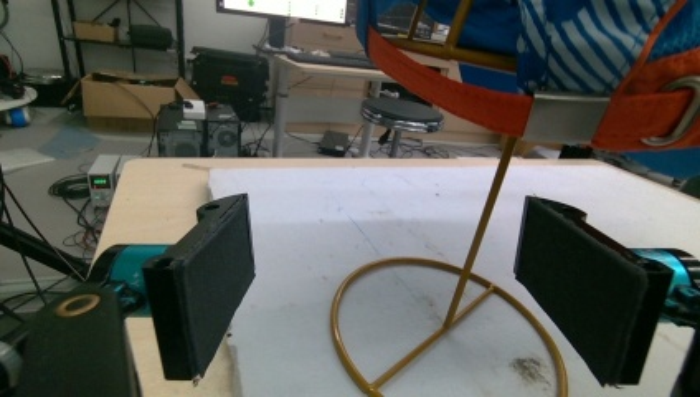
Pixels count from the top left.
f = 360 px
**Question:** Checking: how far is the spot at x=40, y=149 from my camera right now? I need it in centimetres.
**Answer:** 189 centimetres

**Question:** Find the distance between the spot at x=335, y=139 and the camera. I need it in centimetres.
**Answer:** 258 centimetres

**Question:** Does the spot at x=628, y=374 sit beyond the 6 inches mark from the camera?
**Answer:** no

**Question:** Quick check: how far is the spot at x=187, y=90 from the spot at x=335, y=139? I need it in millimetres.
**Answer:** 1092 millimetres

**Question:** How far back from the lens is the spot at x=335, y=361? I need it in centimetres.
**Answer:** 21 centimetres

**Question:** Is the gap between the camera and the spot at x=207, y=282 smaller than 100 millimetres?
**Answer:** yes

